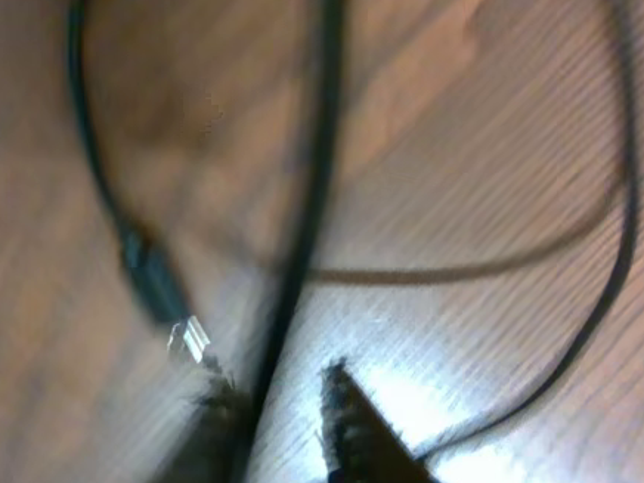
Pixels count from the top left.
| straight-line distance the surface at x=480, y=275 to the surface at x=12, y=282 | 160 millimeters |
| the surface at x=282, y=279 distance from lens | 163 millimeters |
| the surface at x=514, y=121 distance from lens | 168 millimeters |
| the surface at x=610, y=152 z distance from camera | 177 millimeters |
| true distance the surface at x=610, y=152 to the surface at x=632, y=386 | 93 millimeters |
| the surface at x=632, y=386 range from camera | 199 millimeters |
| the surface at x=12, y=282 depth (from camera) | 146 millimeters |
